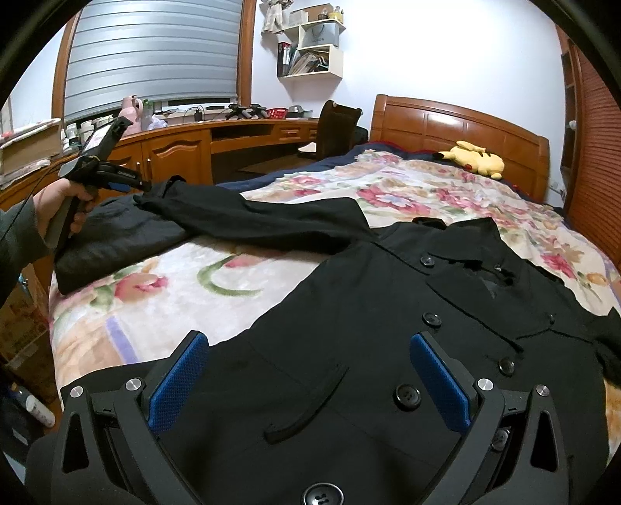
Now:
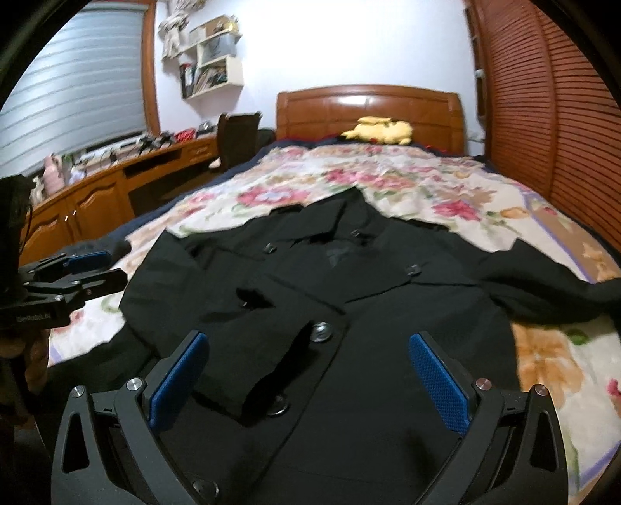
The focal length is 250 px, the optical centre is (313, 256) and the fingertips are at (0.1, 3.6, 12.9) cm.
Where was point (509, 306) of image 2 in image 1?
[605, 364]
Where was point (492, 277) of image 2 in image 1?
[600, 338]
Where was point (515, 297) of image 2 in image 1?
[609, 357]
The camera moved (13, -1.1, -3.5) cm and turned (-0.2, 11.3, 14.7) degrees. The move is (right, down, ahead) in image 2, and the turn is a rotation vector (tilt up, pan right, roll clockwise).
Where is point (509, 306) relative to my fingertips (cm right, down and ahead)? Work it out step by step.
Match in image 1: (605, 364)
Lens distortion: too large to triangulate
Depth by eye ≈ 18.9 cm
Right of the camera ≈ 19.6 cm
Down from the camera ≈ 5.0 cm
From the fingertips = (right, down, depth) - fingertips = (19.6, 5.0, 18.9) - (0.1, 3.6, 12.9) = (19.5, 1.4, 6.0) cm
Is that point where the fingertips would close? no
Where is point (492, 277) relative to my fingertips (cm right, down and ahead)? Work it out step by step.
Match in image 1: (600, 338)
Lens distortion: too large to triangulate
Depth by eye ≈ 21.8 cm
Right of the camera ≈ 19.3 cm
Down from the camera ≈ 2.3 cm
From the fingertips = (right, down, depth) - fingertips = (19.3, 2.3, 21.8) - (0.1, 3.6, 12.9) = (19.2, -1.3, 8.9) cm
Is that point where the fingertips would close? no
